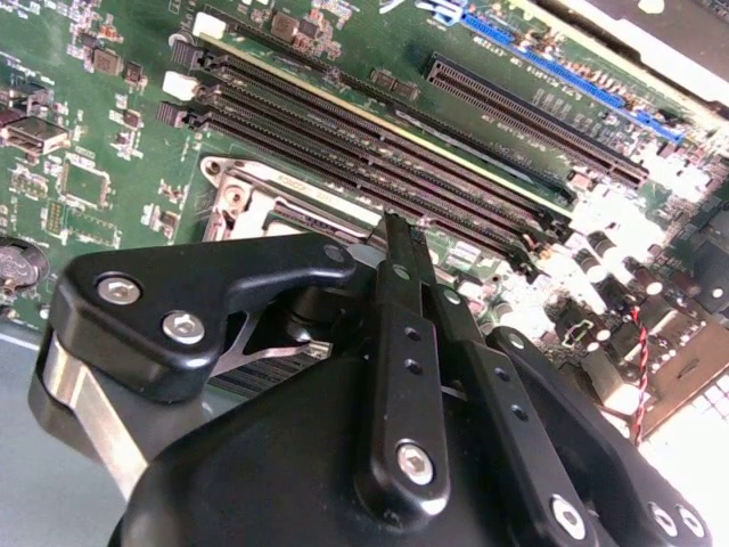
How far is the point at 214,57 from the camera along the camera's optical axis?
0.14 meters

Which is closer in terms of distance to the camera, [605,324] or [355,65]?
[355,65]

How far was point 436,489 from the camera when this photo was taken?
2.37 inches

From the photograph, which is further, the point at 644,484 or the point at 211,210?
the point at 211,210

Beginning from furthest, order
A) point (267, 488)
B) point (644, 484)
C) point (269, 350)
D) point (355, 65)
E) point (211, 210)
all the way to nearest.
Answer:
1. point (211, 210)
2. point (355, 65)
3. point (269, 350)
4. point (644, 484)
5. point (267, 488)

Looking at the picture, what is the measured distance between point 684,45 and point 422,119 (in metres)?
0.08

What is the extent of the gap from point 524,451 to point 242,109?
0.14 m

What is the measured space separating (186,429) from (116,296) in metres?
0.02

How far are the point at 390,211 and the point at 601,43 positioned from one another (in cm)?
10.1

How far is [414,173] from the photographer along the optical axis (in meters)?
0.17

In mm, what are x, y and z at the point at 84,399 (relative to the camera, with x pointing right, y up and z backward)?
(-44, -20, -71)

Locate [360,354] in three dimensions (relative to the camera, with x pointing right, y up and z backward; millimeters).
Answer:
(-1, -17, -92)

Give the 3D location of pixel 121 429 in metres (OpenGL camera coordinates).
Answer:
(-0.035, -0.023, -0.064)

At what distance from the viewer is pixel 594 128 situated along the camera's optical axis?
0.16m

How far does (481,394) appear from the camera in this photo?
0.09 m

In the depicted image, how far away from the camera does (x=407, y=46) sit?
15.1cm

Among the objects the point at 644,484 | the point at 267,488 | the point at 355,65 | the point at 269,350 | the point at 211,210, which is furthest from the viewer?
the point at 211,210

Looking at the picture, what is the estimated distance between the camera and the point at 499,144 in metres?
0.17

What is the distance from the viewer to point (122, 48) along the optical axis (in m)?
0.15

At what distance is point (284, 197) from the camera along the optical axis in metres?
0.17

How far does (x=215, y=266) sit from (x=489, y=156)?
10.7 centimetres

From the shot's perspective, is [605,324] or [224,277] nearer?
[224,277]

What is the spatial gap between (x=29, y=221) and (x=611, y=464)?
223 mm
